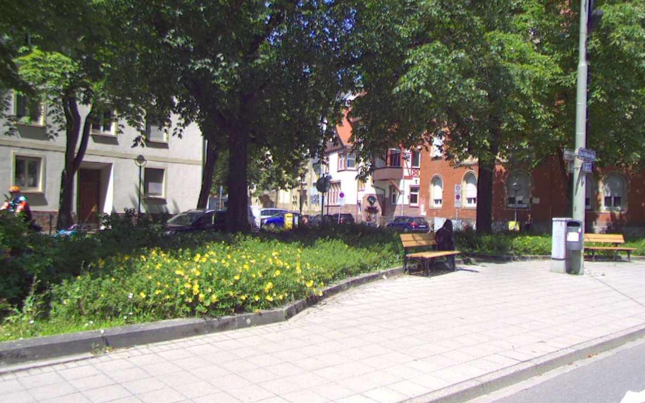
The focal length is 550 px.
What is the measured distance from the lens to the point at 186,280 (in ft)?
19.9

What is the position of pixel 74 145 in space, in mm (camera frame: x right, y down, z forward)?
(-12238, -2650, 26679)

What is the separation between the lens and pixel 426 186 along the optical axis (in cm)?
4747

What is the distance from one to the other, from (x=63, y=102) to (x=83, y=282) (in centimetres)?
1915

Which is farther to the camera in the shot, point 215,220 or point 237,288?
point 215,220

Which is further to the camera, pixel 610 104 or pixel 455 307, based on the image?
pixel 610 104

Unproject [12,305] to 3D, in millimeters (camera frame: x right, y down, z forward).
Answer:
(-3645, 1178, 6244)

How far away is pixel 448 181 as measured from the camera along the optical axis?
4451 centimetres

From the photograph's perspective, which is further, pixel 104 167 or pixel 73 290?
pixel 104 167

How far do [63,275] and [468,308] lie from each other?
551 centimetres

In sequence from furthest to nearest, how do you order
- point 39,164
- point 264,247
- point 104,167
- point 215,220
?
point 104,167 > point 39,164 > point 215,220 > point 264,247

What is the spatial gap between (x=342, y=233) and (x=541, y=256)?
7.28 metres

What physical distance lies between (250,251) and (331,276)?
54.9 inches

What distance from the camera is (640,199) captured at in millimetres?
39024

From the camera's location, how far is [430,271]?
447 inches

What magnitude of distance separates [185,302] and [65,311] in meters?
1.26

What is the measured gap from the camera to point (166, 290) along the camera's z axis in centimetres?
598

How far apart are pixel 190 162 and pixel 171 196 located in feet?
7.04

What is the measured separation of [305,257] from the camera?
872cm

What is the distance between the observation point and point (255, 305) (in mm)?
6472

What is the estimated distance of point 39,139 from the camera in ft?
82.8

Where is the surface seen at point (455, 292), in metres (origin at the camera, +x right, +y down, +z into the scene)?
(2.20, 1.47, 9.30)

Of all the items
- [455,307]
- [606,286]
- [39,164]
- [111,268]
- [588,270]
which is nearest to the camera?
[111,268]
